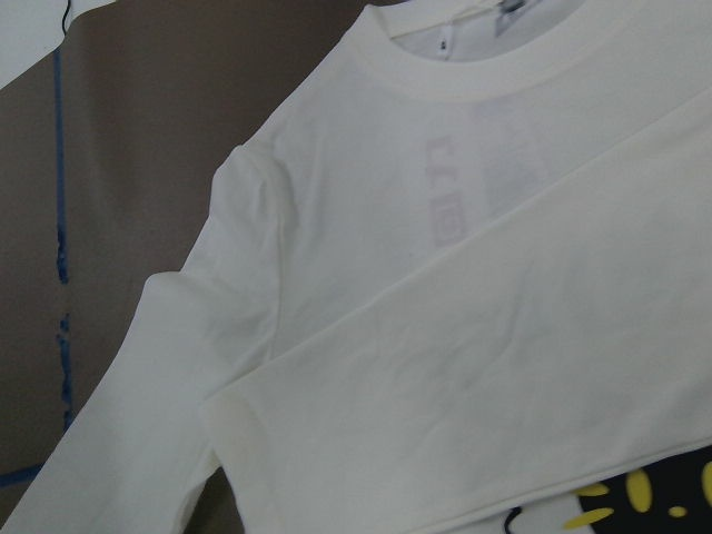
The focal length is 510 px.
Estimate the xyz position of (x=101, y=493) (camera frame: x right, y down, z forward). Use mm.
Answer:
(-185, 165, 371)

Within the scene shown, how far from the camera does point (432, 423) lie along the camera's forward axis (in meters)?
0.28

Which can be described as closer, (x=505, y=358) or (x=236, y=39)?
(x=505, y=358)

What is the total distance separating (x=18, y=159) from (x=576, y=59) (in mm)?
507

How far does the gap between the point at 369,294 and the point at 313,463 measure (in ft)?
0.34

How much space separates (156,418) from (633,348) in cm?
30.5

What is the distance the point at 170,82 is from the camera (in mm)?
429

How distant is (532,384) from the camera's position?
25.6 cm

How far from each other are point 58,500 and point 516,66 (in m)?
0.44

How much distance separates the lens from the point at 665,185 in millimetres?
251

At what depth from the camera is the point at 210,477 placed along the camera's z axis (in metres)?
0.33

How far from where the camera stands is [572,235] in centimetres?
26.3

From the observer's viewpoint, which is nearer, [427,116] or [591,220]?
[591,220]

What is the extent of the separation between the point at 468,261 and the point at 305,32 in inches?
8.44

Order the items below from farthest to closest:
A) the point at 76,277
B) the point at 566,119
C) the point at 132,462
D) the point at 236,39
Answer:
the point at 76,277, the point at 236,39, the point at 132,462, the point at 566,119

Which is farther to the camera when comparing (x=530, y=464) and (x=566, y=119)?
(x=566, y=119)

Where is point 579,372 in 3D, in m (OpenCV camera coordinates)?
(0.107, 0.052, 0.248)

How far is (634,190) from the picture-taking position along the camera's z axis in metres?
0.26

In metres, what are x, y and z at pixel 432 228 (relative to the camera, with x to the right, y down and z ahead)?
(0.044, -0.021, 0.300)

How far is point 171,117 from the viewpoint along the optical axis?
1.376ft

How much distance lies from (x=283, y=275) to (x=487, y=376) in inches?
5.75

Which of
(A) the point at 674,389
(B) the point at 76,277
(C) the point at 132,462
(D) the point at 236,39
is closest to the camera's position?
(A) the point at 674,389

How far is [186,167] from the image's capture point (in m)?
0.40
